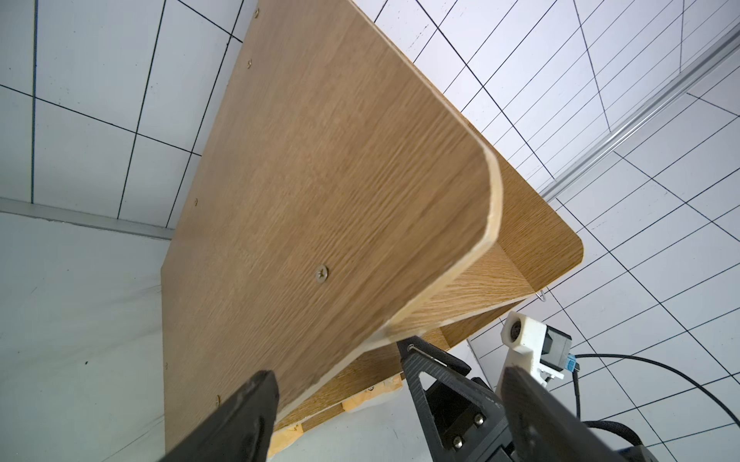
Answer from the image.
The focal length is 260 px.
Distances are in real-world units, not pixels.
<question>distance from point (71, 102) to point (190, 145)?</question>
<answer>0.108 m</answer>
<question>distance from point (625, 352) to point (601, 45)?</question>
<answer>0.618 m</answer>
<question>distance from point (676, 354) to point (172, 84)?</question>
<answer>0.984 m</answer>
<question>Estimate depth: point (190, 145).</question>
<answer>0.359 m</answer>
